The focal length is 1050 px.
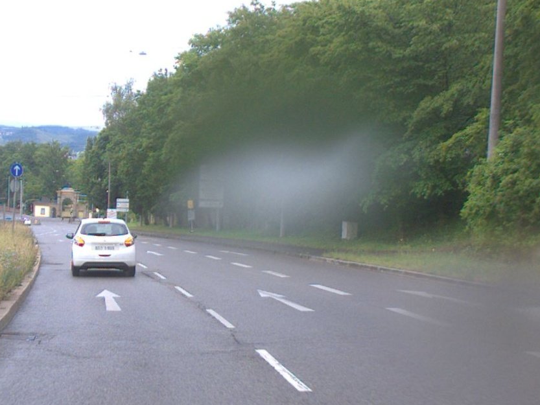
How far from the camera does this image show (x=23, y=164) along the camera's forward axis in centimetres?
4634

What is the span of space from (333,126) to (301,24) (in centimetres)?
1201

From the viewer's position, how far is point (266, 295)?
846 inches

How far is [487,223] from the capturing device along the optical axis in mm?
29485

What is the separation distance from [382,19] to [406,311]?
1040 inches

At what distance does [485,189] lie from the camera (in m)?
28.7

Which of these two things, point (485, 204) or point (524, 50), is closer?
point (485, 204)

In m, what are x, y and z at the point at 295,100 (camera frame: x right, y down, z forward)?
(1.21, -4.77, 51.66)

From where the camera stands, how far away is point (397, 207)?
45.5m

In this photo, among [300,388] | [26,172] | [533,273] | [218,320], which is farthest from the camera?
[26,172]

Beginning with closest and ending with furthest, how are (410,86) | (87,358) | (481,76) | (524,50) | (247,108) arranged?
(87,358)
(524,50)
(481,76)
(410,86)
(247,108)

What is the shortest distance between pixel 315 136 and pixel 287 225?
21.7 metres

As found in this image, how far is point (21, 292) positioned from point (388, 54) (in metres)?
25.6

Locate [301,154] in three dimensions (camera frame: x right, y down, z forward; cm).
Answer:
(132, -192, 4461)

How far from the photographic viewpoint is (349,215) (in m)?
54.3

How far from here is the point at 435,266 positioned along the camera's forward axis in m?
28.8

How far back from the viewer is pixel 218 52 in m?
80.2

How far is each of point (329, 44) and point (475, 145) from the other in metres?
11.5

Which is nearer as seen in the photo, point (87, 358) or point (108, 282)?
point (87, 358)

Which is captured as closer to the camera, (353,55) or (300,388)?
(300,388)

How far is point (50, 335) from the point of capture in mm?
13839

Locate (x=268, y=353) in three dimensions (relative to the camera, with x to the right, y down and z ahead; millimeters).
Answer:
(-16, 1703, 12398)

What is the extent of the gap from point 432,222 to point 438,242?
4.96 meters
